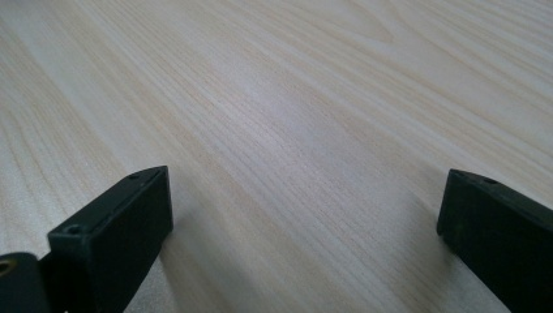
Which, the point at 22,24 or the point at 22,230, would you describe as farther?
the point at 22,24

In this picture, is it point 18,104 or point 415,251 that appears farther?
point 18,104

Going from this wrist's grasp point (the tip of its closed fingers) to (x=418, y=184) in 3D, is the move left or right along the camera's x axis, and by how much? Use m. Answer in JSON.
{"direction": "right", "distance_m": 0.043}

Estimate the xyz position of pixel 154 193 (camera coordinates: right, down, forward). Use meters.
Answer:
(-0.029, 0.009, 0.069)

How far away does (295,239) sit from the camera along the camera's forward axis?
0.310 feet

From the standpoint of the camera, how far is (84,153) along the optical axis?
0.110 metres

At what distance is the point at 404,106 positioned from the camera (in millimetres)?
119

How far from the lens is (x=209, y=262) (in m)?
0.091

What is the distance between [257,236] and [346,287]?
0.105 feet

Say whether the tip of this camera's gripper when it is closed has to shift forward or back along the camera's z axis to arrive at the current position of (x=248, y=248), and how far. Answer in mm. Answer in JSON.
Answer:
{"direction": "back", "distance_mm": 19}

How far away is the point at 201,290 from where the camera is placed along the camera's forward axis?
0.288 ft

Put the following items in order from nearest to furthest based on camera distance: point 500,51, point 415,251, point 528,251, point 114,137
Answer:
point 528,251 < point 415,251 < point 114,137 < point 500,51

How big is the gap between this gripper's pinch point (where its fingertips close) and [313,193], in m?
0.013

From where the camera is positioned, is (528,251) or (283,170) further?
(283,170)

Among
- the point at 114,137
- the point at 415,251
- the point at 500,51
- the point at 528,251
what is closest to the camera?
the point at 528,251

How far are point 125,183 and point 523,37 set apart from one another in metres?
0.183

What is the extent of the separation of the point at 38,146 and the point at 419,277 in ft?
0.484

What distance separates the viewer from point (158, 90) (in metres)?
0.124

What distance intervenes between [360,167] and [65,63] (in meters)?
0.141

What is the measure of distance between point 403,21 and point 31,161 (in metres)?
0.178

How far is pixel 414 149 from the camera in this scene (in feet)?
0.361

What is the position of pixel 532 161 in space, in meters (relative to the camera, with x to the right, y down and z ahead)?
(0.098, 0.001, 0.107)

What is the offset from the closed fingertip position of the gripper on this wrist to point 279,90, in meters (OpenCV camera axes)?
(-0.007, -0.037, 0.011)

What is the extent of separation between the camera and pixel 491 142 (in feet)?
0.364

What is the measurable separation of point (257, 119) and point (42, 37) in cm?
12.0

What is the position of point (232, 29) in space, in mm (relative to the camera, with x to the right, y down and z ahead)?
(-21, -64, 141)

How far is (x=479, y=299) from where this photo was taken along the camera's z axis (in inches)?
3.39
